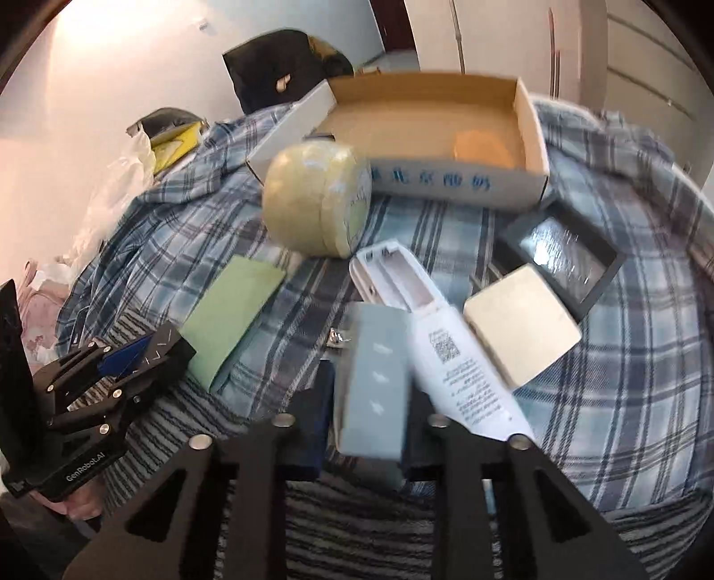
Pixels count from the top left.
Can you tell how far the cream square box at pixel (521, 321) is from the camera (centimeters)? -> 11.0 centimeters
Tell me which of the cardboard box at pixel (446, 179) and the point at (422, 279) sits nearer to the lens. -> the point at (422, 279)
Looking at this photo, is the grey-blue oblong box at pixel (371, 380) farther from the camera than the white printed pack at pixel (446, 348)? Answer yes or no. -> no
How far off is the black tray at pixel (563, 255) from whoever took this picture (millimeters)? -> 138 millimeters
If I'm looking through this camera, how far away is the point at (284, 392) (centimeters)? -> 14.3 centimeters
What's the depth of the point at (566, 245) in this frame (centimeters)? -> 14.0 centimeters
